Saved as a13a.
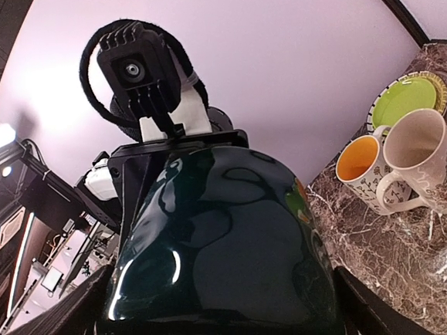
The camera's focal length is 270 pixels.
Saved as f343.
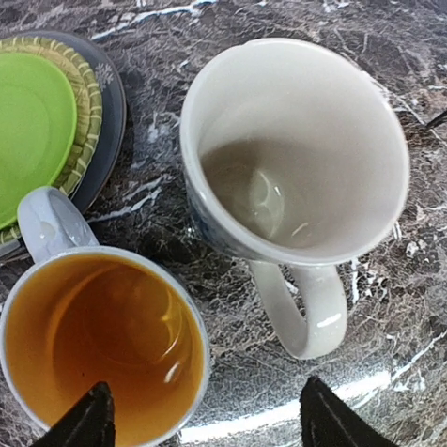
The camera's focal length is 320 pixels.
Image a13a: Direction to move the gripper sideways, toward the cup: right.
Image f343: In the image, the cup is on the right.
